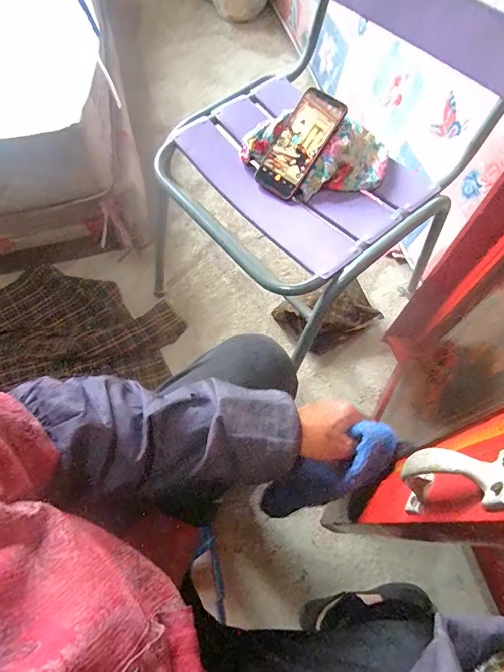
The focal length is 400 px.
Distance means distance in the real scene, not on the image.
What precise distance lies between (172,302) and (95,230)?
0.849ft

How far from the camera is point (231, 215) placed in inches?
47.08

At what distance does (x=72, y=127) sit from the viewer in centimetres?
69.9

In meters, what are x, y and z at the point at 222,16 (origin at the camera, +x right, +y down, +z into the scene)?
(-0.121, -1.310, 1.623)

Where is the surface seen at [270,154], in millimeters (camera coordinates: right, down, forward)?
(31, -298, 650)

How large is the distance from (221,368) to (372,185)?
1.293ft

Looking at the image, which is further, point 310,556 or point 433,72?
point 433,72

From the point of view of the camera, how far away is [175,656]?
269 mm

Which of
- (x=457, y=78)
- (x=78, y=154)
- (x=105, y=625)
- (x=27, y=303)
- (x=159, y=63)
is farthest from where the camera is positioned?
(x=159, y=63)

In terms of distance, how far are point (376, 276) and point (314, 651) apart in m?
0.89

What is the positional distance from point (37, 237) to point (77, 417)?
83.1cm

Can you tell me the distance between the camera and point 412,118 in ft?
3.23

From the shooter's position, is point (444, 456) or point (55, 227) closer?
point (444, 456)

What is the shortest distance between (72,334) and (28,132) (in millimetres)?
464

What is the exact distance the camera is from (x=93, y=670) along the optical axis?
0.18m

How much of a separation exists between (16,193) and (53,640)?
0.84 m

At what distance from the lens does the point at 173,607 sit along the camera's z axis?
0.951 feet

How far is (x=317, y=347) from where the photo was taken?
0.98 meters

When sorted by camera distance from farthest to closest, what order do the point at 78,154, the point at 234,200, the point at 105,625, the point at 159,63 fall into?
the point at 159,63 → the point at 78,154 → the point at 234,200 → the point at 105,625

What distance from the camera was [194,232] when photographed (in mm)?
1136

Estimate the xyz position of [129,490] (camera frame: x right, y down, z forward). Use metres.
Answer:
(-0.102, 0.128, 0.329)

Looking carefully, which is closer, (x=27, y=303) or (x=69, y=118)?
(x=69, y=118)

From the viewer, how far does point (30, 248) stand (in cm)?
100.3
